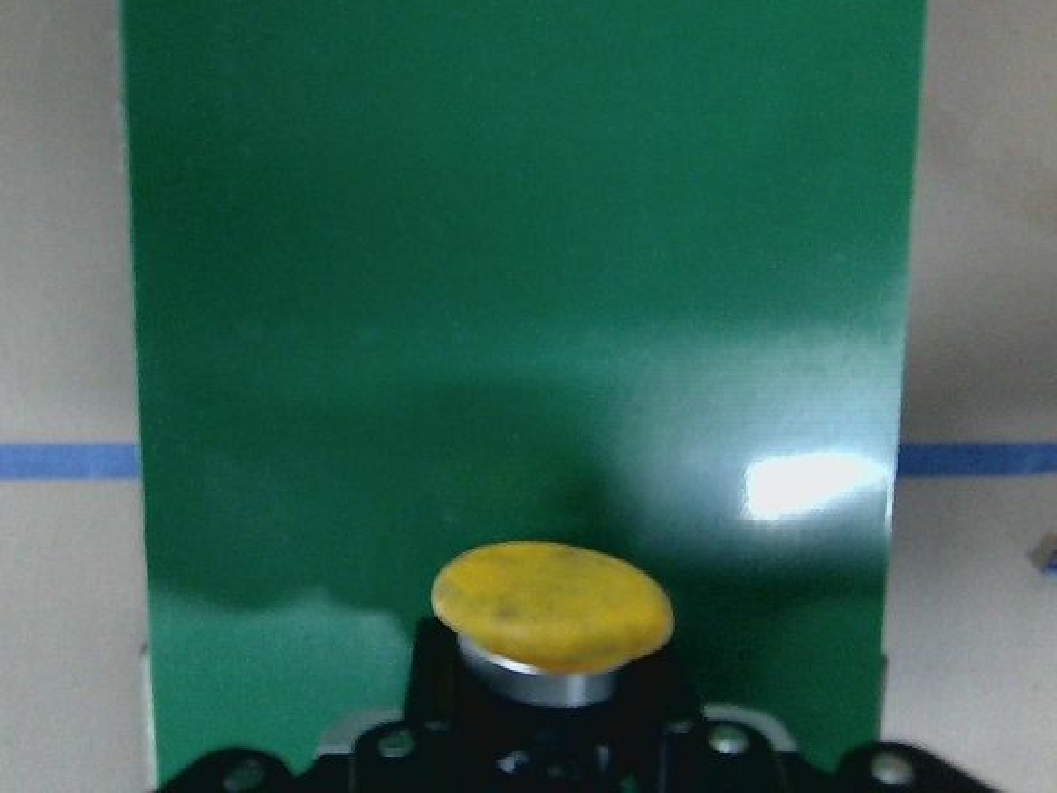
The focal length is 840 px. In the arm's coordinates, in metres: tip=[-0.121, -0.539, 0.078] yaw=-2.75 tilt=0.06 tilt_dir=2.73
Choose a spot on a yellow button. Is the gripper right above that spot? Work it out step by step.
Yellow button: pixel (563, 611)
Where the gripper would land: (547, 662)
Offset right in the picture ≈ 0.001 m
Offset up in the picture ≈ 0.018 m
Picture right, in the arm's axes = (cos(yaw), sin(yaw)) = (cos(-2.75), sin(-2.75)) = (-0.924, -0.382)
Picture up, in the arm's axes = (-sin(yaw), cos(yaw)) = (0.382, -0.924)
Move = offset right × picture right + offset up × picture up = 0.001 × (-0.924, -0.382) + 0.018 × (0.382, -0.924) = (0.006, -0.017) m
Goal = tip + move = (-0.121, -0.539) + (0.006, -0.017) = (-0.115, -0.556) m
Distance to move = √(0.006² + (-0.017)²) = 0.018 m
Lined up (within 0.02 m)? 0.018 < 0.02, so yes
